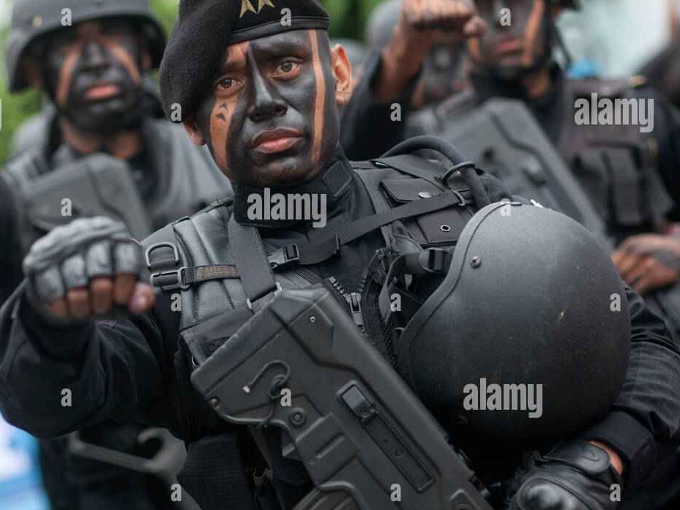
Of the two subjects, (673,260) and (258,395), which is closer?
(258,395)

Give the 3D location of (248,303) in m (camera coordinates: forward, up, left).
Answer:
(2.33, -0.10, 0.19)

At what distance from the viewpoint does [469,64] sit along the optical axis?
4.25 m

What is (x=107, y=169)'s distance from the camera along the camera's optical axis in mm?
3893

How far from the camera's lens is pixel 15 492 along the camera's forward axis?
7.73 m

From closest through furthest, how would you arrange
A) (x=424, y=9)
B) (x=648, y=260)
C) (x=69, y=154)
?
1. (x=424, y=9)
2. (x=648, y=260)
3. (x=69, y=154)

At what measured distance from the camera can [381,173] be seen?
2650mm

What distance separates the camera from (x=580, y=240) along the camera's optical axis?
7.48 feet

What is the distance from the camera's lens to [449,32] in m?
3.16

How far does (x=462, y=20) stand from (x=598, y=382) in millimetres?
1269

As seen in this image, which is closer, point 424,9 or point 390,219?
point 390,219

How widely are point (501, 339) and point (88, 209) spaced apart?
6.72ft

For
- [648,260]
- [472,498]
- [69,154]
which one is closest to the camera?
[472,498]

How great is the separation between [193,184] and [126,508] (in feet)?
4.23

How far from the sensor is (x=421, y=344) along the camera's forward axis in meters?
2.24

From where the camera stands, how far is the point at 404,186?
2.55 meters

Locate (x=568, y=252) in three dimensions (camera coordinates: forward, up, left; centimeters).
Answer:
(224, 1, -45)

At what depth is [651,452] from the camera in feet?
7.64

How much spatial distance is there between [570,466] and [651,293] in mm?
1629

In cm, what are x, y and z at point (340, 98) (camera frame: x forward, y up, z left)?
(261, 36, 0)

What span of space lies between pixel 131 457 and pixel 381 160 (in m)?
1.92

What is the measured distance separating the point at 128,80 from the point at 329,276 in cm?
199

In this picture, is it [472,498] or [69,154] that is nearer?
[472,498]
